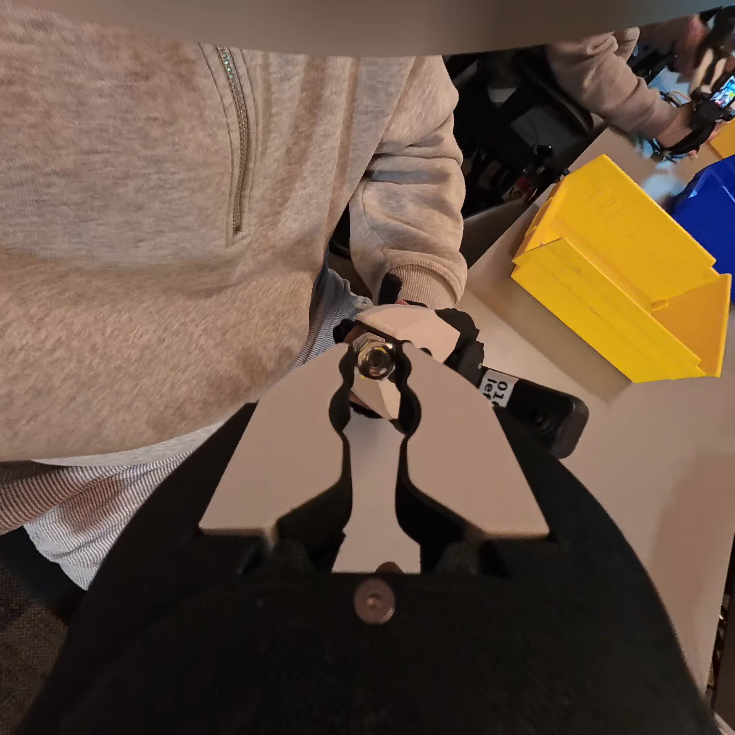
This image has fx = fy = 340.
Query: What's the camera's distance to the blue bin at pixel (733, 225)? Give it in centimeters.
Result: 65.3 cm
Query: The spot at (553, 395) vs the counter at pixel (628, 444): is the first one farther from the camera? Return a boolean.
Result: False
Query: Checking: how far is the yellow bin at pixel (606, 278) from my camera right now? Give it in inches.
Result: 16.2 in
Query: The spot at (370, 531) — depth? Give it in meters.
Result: 0.335 m
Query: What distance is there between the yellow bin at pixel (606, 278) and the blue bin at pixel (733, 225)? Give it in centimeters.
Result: 52.4 cm
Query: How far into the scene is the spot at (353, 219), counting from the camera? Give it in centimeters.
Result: 35.0 cm
